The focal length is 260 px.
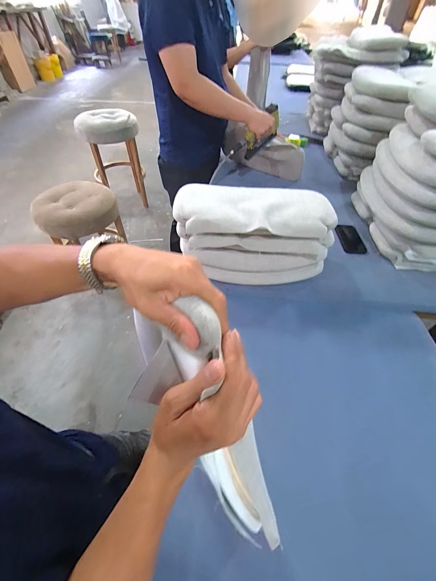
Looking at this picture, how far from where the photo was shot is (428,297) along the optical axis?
79.9cm

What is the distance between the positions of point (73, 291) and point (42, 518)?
22.4 cm

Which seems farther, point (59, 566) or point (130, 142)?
point (130, 142)

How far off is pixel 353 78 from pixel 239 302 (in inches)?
51.98

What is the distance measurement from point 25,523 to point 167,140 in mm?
1262

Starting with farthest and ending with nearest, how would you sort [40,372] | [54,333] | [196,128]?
[54,333] → [40,372] → [196,128]

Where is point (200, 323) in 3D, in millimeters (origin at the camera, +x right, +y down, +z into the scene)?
(-16, 30, 237)

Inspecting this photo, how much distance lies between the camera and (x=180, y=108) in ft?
3.232

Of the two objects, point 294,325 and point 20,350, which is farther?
point 20,350

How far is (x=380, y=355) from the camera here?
2.422 feet

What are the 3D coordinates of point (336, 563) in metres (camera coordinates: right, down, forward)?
(0.249, 0.571, 0.538)

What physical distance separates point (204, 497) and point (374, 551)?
1.307ft

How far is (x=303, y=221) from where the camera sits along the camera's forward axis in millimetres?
663

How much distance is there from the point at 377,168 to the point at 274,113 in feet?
1.503

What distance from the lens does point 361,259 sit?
2.953 feet

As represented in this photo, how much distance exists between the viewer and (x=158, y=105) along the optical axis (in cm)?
100.6

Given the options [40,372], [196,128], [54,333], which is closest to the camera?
[196,128]

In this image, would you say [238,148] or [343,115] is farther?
[343,115]

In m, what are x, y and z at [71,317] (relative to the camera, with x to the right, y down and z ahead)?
(-1.029, 0.189, 1.800)

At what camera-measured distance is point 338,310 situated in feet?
2.511

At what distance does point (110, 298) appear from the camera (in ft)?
5.953

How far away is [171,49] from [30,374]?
5.365 ft

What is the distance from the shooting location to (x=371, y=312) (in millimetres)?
771
